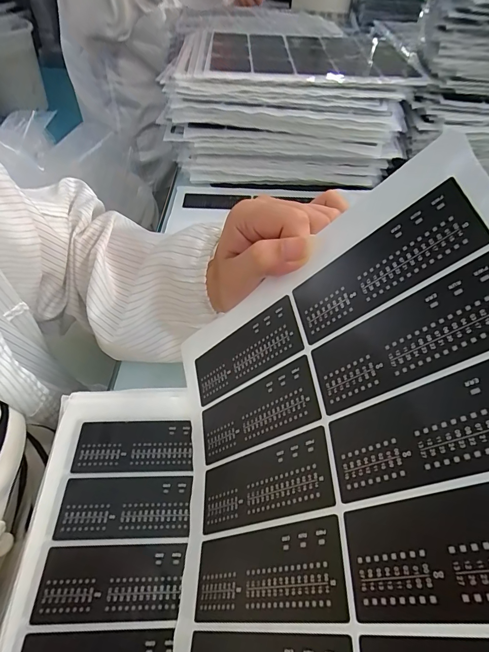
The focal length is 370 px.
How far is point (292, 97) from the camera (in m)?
0.50
